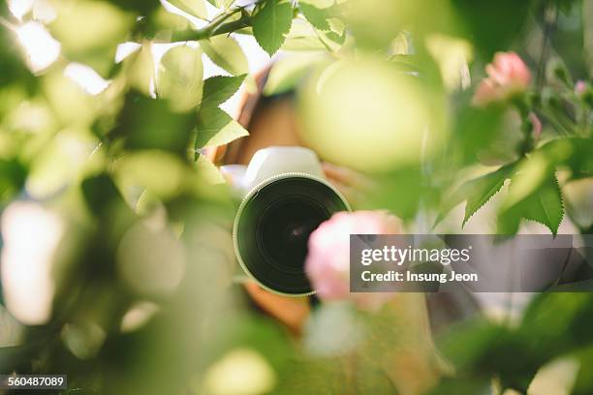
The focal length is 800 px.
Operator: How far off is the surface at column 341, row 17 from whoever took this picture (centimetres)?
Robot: 55.7
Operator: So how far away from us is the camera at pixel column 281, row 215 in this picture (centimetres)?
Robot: 63.8
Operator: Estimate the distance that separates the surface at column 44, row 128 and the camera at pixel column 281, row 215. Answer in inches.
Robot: 7.6
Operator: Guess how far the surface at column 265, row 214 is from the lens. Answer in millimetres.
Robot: 634
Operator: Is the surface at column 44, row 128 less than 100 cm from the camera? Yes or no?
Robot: yes
